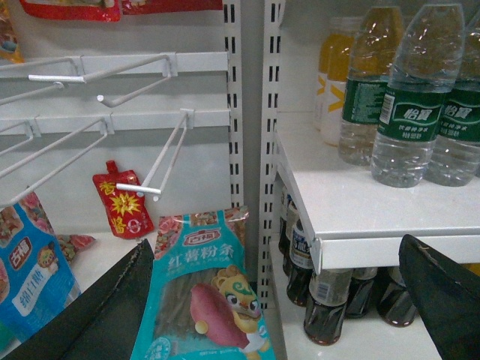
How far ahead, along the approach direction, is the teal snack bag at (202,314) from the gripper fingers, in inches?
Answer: Looks like 8 in.
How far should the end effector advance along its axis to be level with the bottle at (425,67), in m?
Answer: Looks like 0.25 m.
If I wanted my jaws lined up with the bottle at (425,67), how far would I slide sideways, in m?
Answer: Just about 0.18 m to the right.
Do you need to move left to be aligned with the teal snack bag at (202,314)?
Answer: yes
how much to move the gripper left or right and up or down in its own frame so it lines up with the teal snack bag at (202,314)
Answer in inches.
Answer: It's 3 in to the left and 12 in down.
